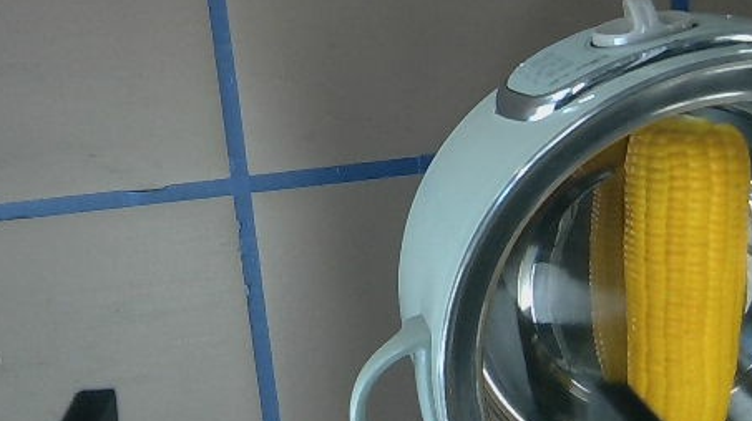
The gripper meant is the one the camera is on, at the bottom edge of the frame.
Operator: Seen from my wrist camera, is the corn at (686, 176) above or below my line, and how far? I need it in cm. Round it. Spell it out.
Robot: Two centimetres up
Operator: left or right of the gripper, the corn at (686, 176)?
Robot: Right
Operator: Distance the end effector must still advance to draw level with the corn at (686, 176)? I need it in cm. Round it. Spell it out.
Robot: Sixteen centimetres
